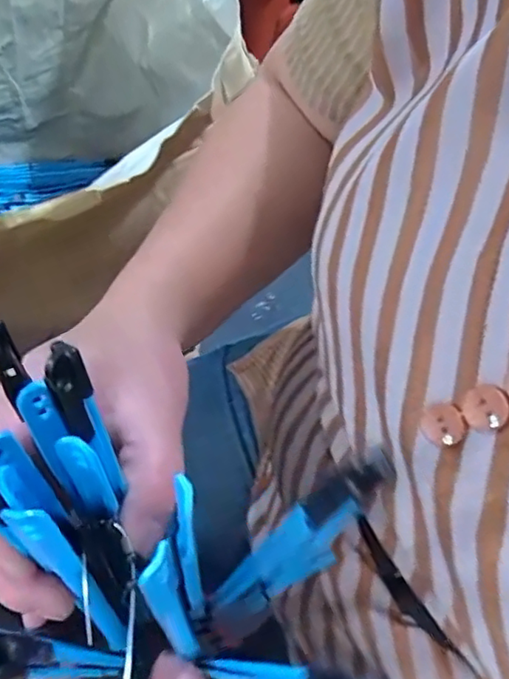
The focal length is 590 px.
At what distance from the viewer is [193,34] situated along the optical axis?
0.504 metres

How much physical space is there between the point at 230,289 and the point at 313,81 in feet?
0.336

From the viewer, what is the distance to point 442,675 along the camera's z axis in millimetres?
245

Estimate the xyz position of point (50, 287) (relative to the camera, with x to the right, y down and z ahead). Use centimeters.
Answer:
(-18.5, -4.6, 50.7)

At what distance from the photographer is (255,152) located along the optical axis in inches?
11.94

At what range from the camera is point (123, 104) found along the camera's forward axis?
794 millimetres

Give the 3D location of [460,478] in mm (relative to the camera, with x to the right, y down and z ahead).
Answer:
(53, 38, 169)

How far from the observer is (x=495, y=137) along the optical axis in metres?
0.170

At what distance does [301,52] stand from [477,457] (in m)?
0.208

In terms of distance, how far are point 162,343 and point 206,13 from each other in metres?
0.331

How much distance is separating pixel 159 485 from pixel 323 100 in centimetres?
19.7

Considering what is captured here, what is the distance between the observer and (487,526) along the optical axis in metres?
0.163

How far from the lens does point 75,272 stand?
0.516m

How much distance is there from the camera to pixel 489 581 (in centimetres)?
16.2

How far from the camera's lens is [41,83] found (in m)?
0.701

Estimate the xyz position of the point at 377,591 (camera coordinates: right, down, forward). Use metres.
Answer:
(0.049, 0.107, 0.256)

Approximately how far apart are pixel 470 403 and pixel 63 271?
1.358 feet
